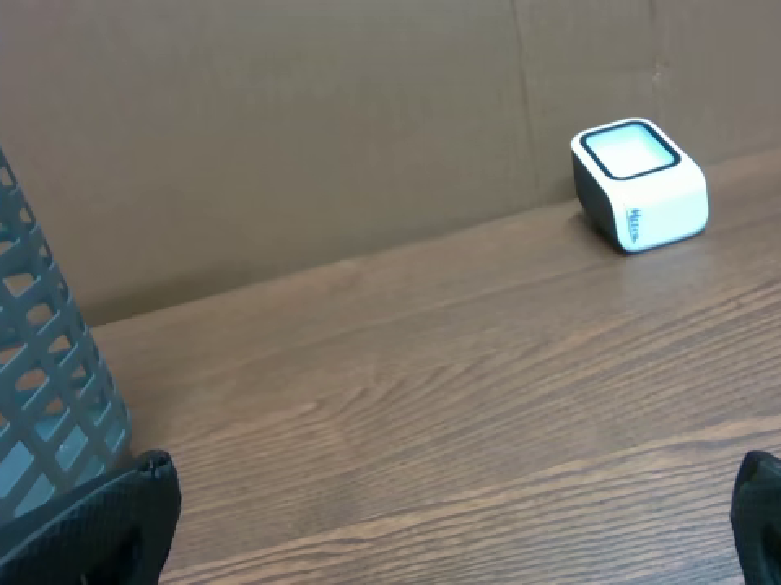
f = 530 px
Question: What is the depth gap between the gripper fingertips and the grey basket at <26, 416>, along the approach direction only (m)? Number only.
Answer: 0.133

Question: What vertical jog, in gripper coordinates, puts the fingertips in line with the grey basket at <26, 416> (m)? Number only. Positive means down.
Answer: 0.095

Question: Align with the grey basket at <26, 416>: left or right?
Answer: left

